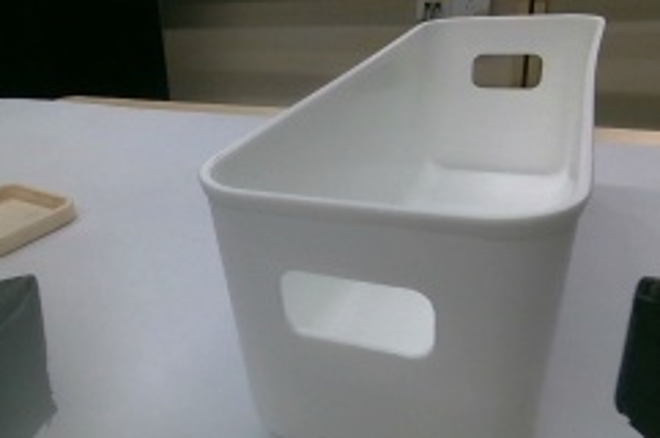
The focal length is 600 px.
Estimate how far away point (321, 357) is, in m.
0.169
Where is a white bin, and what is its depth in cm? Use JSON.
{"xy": [362, 179], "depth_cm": 28.9}
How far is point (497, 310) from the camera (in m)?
0.136
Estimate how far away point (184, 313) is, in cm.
27.9
